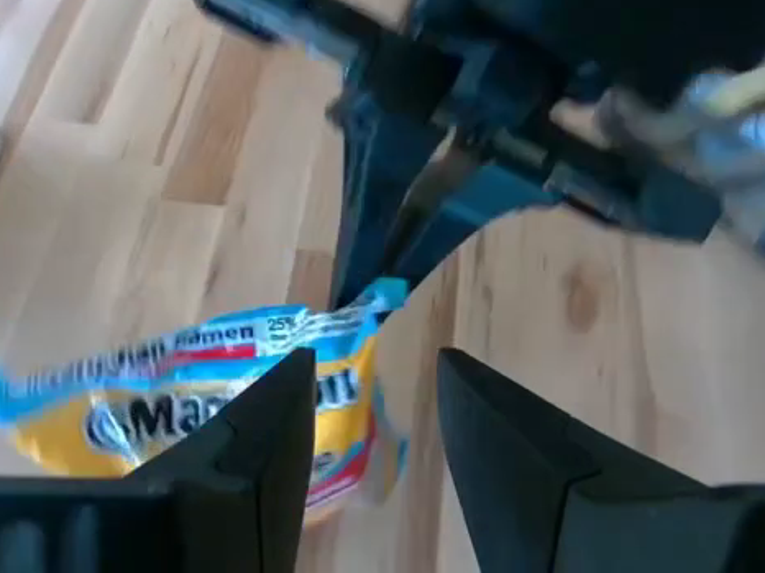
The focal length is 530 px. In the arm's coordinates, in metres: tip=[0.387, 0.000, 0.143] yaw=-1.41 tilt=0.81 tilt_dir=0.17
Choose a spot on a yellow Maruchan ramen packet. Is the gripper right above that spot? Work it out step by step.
Yellow Maruchan ramen packet: at (96, 414)
Where the gripper would land: (369, 438)
Gap right in the picture: about -0.090 m
Gap up in the picture: about 0.007 m
Picture right, in the arm's axes = (cos(yaw), sin(yaw)) = (cos(-1.41), sin(-1.41)) = (0.160, -0.987)
Picture up, in the arm's axes = (-sin(yaw), cos(yaw)) = (0.987, 0.160)
Move = gap right * picture right + gap up * picture up = -0.090 * (0.160, -0.987) + 0.007 * (0.987, 0.160) = (-0.007, 0.090) m
Goal = tip + move = (0.387, 0.000) + (-0.007, 0.090) = (0.380, 0.090) m
Length of the move = sqrt((-0.007)^2 + 0.090^2) = 0.090 m
Lined up (within 0.02 m)? 0.090 >= 0.02, so no
